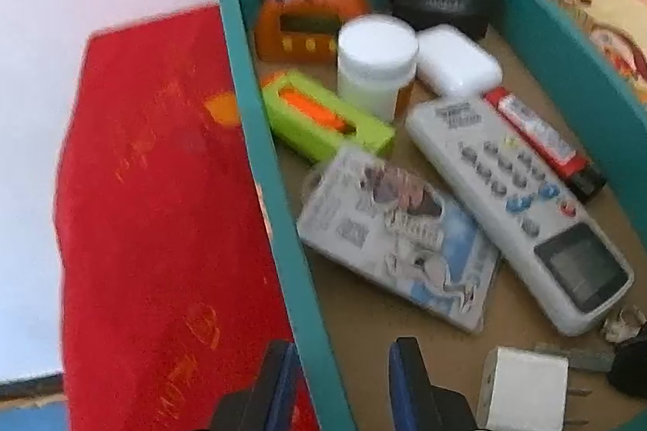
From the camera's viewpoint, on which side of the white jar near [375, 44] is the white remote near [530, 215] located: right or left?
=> right
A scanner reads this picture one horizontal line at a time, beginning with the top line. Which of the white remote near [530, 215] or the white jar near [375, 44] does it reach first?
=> the white jar
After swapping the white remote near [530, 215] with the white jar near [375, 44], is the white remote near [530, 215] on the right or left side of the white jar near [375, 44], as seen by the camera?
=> left
